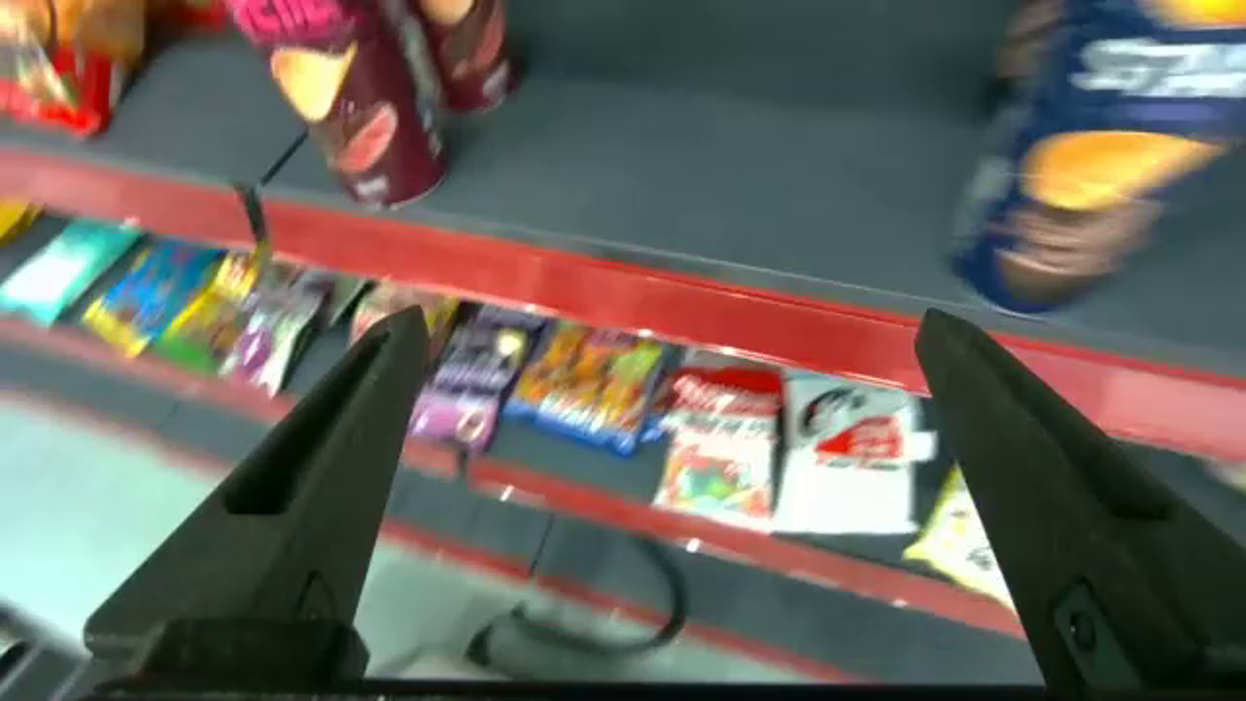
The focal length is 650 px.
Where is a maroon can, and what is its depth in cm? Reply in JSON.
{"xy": [326, 39], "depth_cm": 29.3}
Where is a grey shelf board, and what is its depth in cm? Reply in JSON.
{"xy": [732, 139], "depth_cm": 38.9}
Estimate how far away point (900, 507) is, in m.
0.655
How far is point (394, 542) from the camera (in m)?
1.189
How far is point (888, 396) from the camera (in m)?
0.687
